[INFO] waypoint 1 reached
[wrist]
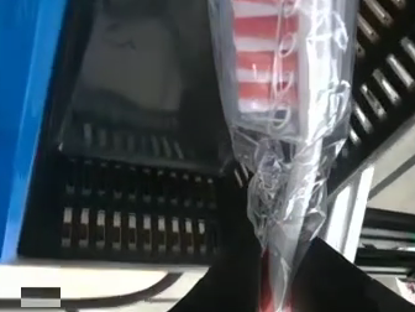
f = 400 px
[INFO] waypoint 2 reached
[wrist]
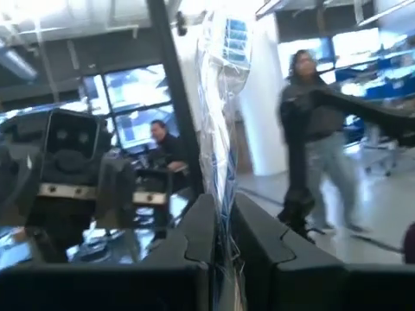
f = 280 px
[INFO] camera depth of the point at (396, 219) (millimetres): 2728
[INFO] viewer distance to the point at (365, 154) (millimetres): 4944
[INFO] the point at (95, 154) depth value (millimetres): 262
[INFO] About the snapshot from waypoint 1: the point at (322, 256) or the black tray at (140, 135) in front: point at (322, 256)
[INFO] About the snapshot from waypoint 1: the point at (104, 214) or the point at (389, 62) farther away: point at (104, 214)
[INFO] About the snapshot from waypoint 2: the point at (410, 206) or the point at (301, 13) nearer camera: point at (410, 206)
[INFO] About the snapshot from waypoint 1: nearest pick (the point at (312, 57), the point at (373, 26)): point at (312, 57)
